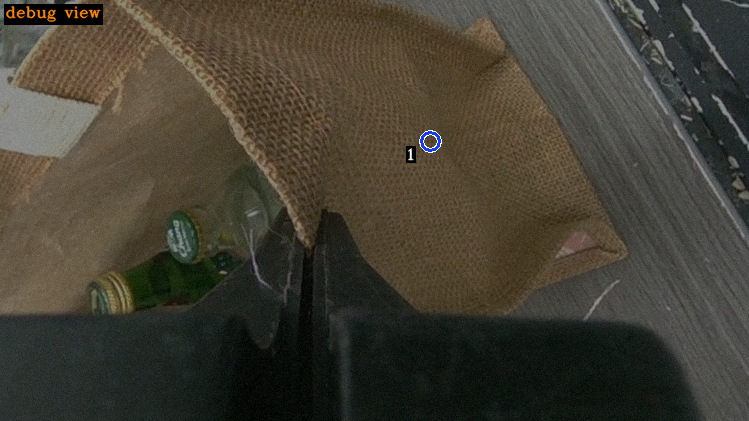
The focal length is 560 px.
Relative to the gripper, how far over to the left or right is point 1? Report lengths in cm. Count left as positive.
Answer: -4.4
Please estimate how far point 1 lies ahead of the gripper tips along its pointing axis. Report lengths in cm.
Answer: 5.4
